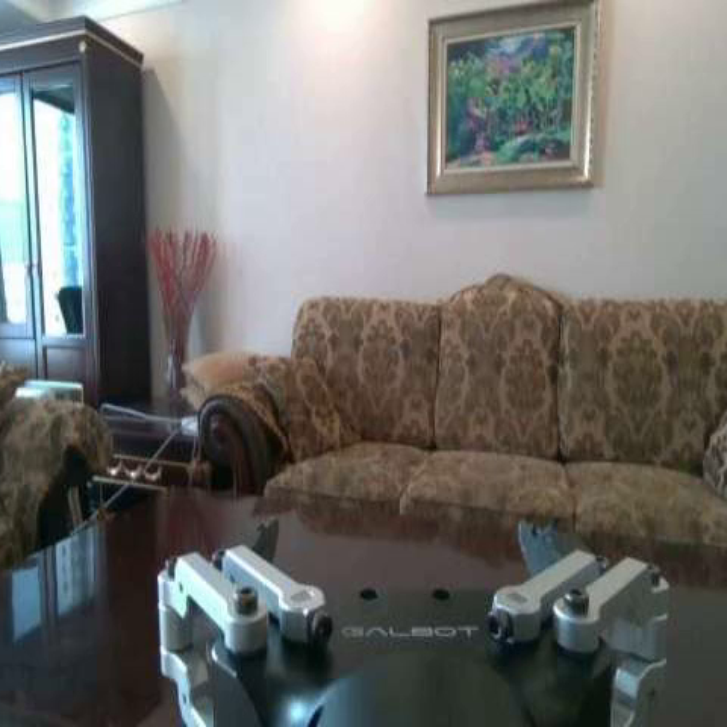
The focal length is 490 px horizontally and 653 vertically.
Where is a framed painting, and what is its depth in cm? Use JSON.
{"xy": [512, 68], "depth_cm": 241.0}
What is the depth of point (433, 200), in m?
2.597
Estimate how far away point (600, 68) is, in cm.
231.1
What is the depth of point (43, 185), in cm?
287.8
